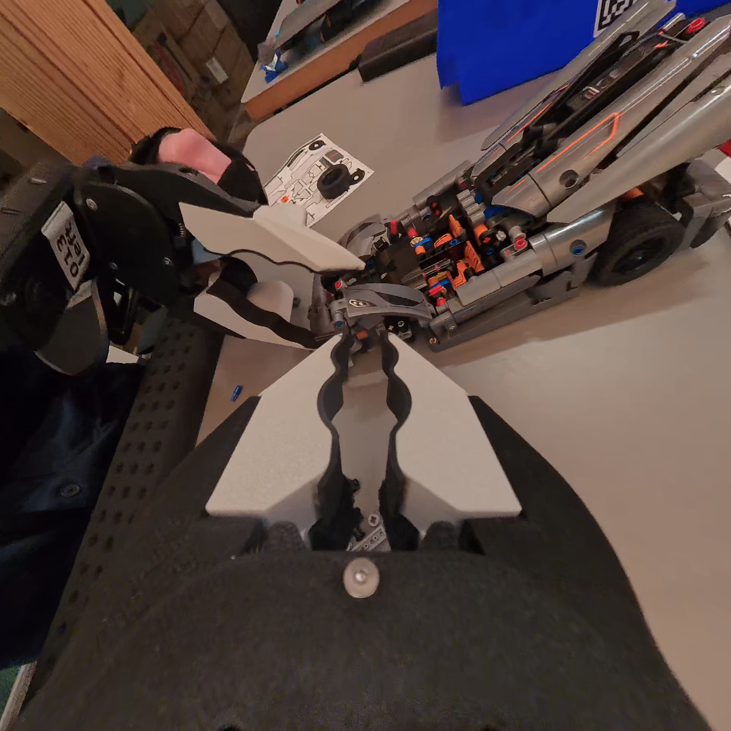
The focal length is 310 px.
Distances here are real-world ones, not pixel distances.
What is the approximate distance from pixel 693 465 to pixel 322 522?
0.685 feet

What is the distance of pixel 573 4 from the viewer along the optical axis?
25.6cm

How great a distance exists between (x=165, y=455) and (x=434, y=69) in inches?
21.71

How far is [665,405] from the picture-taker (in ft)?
0.545

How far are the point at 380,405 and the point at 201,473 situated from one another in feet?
0.576

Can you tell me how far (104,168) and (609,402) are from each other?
0.305 m

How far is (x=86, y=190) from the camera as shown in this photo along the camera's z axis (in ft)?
0.532

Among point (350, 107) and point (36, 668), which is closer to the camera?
point (36, 668)

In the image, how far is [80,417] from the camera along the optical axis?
352 mm

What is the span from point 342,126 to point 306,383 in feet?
1.582

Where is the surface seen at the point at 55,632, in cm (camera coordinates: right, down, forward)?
(-26.0, 22.4, 25.7)

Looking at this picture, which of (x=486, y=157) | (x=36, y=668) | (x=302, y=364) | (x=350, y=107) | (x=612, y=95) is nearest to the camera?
(x=302, y=364)

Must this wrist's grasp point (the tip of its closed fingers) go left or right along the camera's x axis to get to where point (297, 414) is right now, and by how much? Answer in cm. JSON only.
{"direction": "left", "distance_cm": 2.0}

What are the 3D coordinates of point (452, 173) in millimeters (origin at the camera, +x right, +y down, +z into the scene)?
(61, -136, 217)

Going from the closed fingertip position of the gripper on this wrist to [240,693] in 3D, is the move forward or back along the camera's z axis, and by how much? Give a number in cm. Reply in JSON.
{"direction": "back", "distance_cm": 11.4}

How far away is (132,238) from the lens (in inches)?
7.04

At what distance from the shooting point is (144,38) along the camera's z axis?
238.8 centimetres

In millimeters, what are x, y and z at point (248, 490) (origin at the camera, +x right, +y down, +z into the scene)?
(-25, 27, 67)

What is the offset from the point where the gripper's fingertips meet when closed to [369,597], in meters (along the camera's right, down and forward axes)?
(0.000, 0.051, -0.105)

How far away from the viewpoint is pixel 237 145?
2.562m

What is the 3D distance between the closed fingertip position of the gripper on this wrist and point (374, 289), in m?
0.055

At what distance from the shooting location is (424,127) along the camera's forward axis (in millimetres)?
354

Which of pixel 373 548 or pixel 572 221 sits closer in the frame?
pixel 572 221

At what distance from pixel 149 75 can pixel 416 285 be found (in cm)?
70.1

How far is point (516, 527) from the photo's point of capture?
61 mm

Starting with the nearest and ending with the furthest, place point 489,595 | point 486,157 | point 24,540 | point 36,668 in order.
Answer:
point 489,595 → point 486,157 → point 36,668 → point 24,540

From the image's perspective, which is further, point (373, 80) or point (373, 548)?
point (373, 80)
